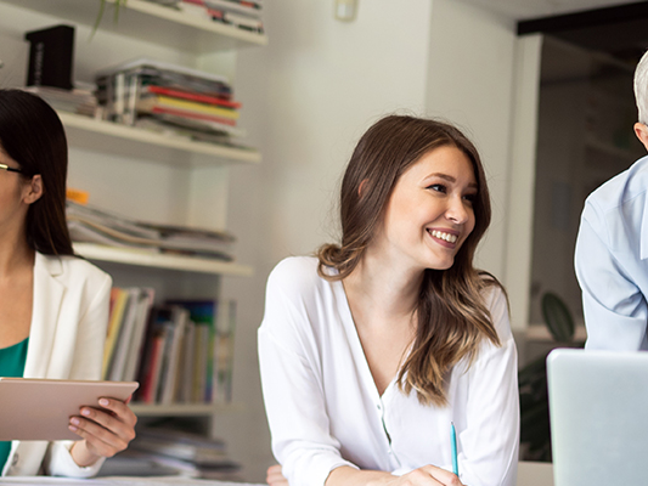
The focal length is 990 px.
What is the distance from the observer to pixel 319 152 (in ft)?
10.9

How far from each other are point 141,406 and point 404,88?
1269mm

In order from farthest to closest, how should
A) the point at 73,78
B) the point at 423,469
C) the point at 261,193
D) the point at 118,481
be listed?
the point at 261,193
the point at 73,78
the point at 118,481
the point at 423,469

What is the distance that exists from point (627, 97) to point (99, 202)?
1.72m

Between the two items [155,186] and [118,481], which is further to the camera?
[155,186]

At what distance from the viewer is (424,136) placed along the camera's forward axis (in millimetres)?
1752

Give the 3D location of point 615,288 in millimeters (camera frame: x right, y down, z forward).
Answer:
(505, 79, 1706)

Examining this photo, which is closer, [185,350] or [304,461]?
[304,461]

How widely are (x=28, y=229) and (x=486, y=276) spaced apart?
0.97 meters

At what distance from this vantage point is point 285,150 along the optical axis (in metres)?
3.41

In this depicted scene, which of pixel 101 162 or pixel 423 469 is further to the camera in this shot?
pixel 101 162

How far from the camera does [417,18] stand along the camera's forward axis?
3.11m

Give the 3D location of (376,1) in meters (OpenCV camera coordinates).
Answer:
(0.17, -0.79, 3.25)

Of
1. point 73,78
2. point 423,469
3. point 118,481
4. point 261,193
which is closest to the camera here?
point 423,469

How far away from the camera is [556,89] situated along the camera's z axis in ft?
10.8

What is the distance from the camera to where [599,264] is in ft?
5.62

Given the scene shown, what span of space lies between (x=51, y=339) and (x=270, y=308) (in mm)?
524

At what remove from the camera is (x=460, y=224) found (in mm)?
1693

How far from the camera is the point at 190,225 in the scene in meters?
3.28

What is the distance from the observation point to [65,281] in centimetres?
206

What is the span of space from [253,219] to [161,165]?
14.8 inches

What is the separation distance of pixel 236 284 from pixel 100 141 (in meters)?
0.72

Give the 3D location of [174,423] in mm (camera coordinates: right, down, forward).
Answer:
(-468, 565, 3105)
